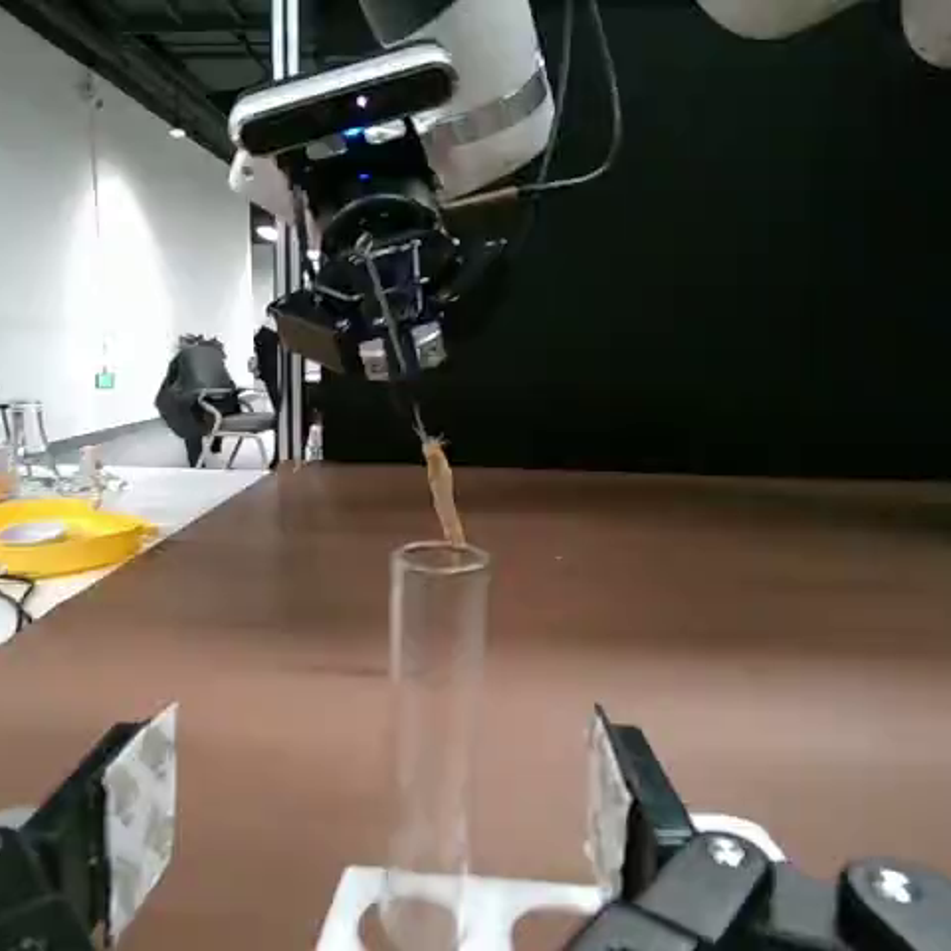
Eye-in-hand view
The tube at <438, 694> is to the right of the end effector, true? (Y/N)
Y
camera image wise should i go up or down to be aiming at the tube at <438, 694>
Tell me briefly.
Up, in its own frame.
